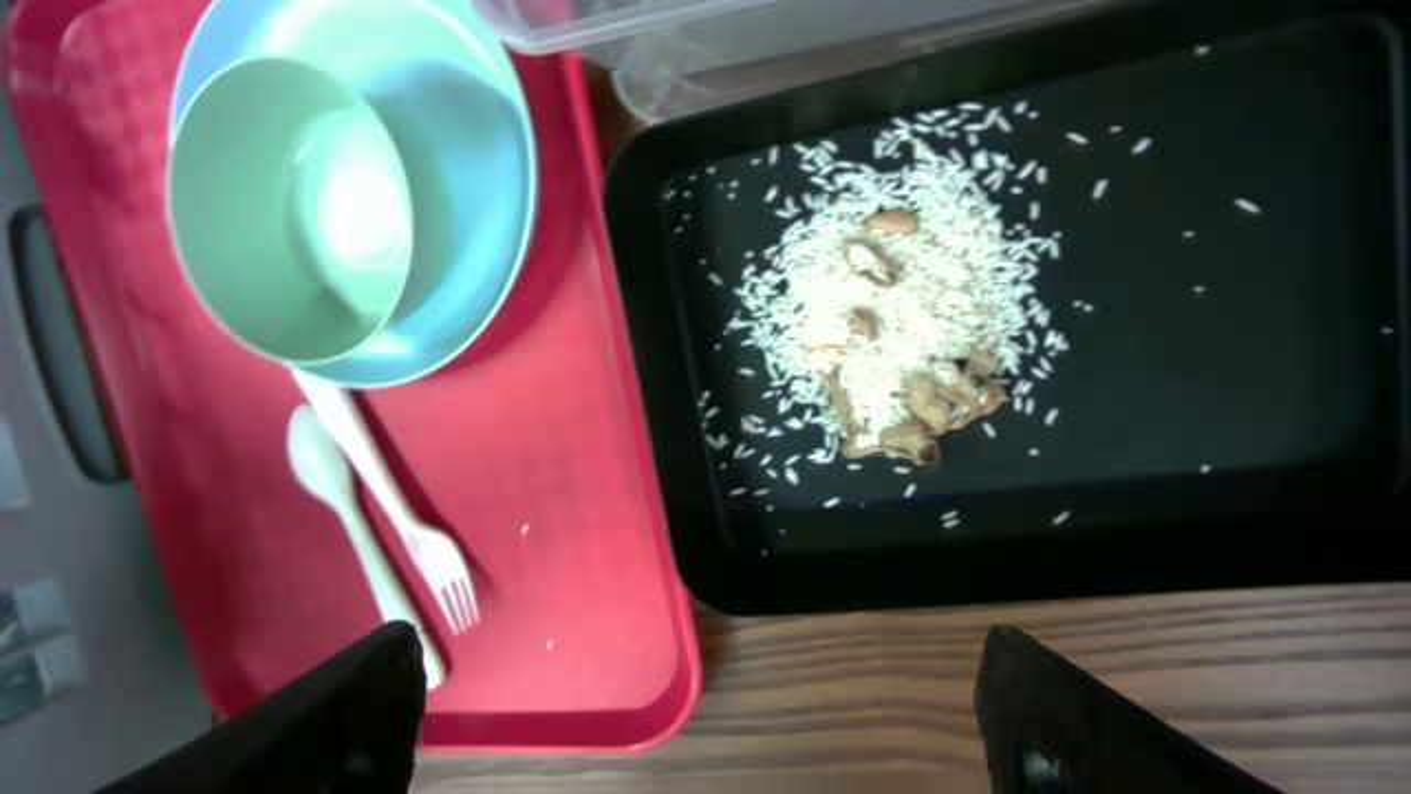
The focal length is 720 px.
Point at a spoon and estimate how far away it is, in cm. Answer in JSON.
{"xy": [316, 459], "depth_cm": 35.7}
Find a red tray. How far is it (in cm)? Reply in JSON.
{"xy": [516, 431], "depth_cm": 32.9}
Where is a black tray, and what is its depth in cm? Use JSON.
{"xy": [1237, 378], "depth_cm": 25.1}
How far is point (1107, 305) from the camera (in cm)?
25.6
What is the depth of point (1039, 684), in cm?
7.8
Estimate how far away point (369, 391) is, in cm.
34.7
